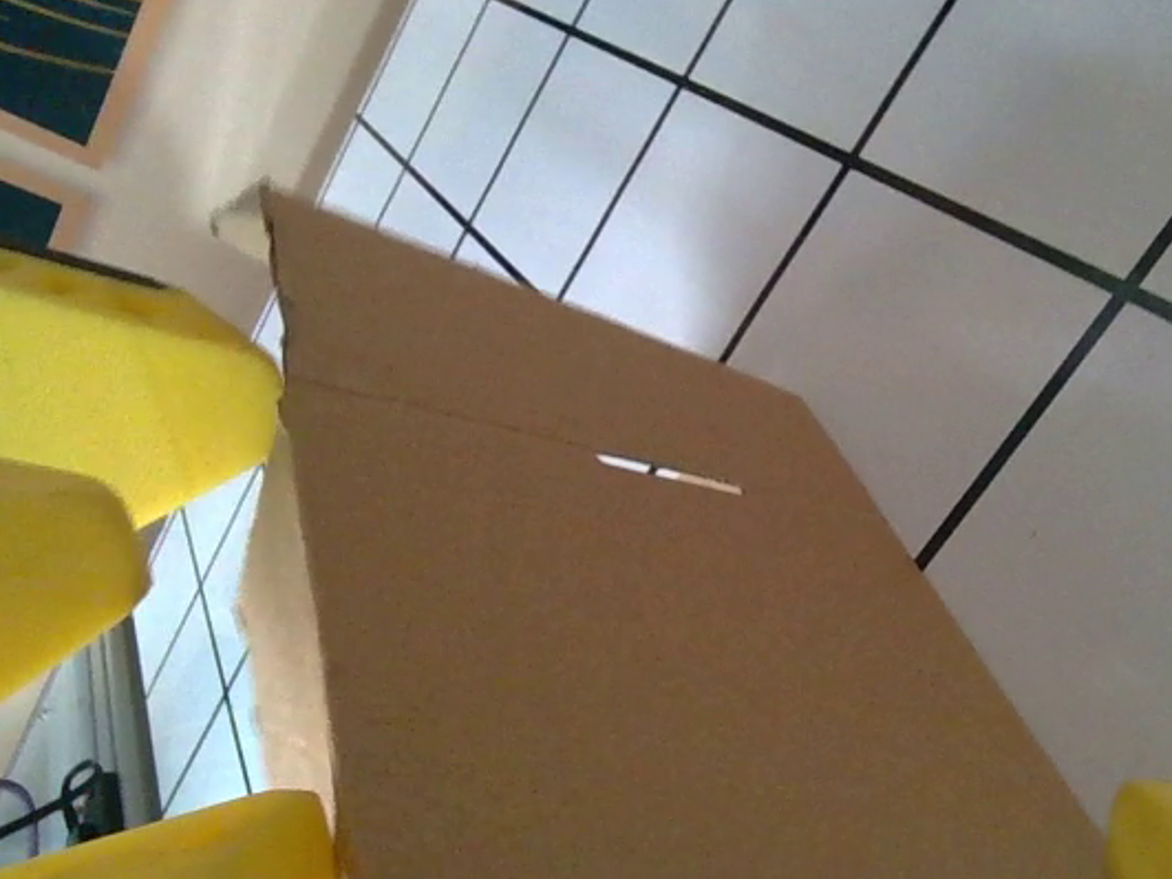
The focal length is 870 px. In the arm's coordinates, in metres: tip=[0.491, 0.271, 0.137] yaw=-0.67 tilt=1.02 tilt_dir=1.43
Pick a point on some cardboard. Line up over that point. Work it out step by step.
Cardboard: at (680, 765)
Where the gripper would land: (1018, 831)
Error right in the picture ~ -0.020 m
Error up in the picture ~ 0.009 m
Picture right, in the arm's axes = (cos(yaw), sin(yaw)) = (cos(-0.67), sin(-0.67)) = (0.784, -0.621)
Picture up, in the arm's axes = (-sin(yaw), cos(yaw)) = (0.621, 0.784)
Move = error right * picture right + error up * picture up = -0.020 * (0.784, -0.621) + 0.009 * (0.621, 0.784) = (-0.010, 0.019) m
Goal = tip + move = (0.491, 0.271) + (-0.010, 0.019) = (0.481, 0.290) m
Length of the move = sqrt((-0.010)**2 + 0.019**2) = 0.021 m
Lined up before the move (within 0.02 m)? 0.021 >= 0.02, so no
